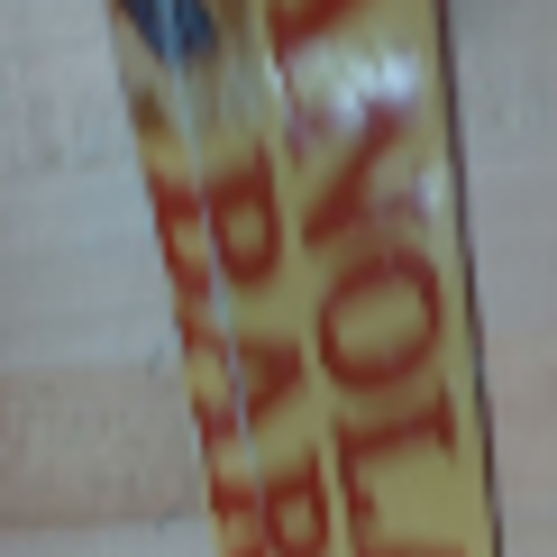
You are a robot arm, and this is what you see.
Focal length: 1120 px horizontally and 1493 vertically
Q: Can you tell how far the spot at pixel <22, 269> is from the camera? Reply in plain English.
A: Depth: 26.5 centimetres.
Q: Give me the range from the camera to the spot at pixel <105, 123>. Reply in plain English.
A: 25.4 centimetres.
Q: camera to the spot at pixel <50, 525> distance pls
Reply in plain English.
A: 28.8 centimetres.
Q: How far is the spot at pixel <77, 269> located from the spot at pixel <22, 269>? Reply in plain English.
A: The distance is about 1.3 centimetres.
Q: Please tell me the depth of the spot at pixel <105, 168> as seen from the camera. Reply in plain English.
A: The spot at pixel <105, 168> sits about 25.7 centimetres away.
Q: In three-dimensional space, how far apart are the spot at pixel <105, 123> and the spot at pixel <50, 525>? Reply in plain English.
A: Roughly 8.4 centimetres in a straight line.
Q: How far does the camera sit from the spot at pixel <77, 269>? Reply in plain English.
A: Approximately 26.5 centimetres.
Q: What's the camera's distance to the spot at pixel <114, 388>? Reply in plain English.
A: The camera is 27.5 centimetres from the spot at pixel <114, 388>.
